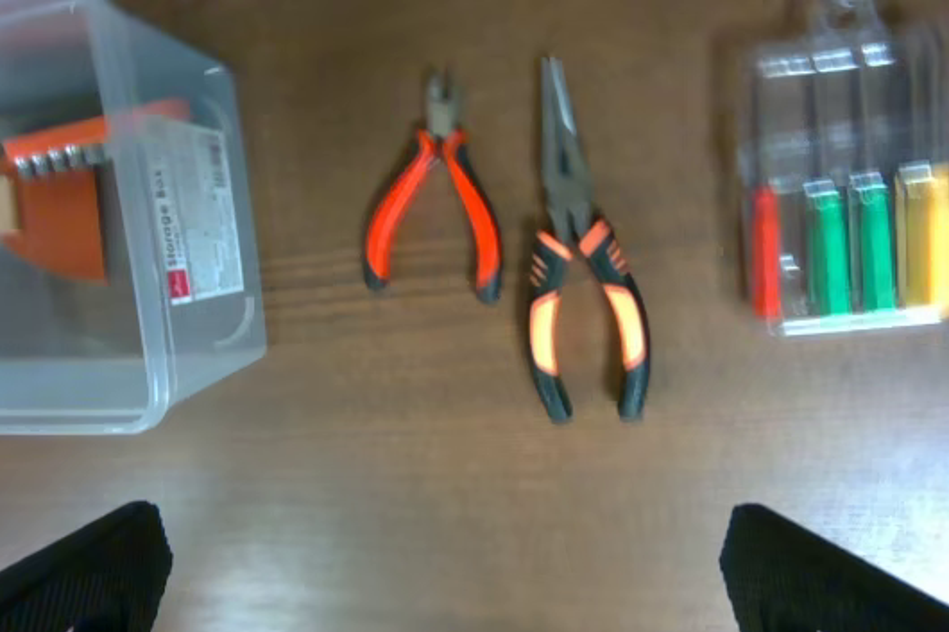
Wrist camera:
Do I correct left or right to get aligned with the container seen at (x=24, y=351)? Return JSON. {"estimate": "left"}
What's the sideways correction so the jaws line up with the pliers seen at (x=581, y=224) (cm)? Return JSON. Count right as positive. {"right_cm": 6.1}
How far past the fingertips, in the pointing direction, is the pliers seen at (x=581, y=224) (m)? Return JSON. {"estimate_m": 0.184}
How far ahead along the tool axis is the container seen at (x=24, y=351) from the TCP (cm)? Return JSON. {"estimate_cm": 27.5}
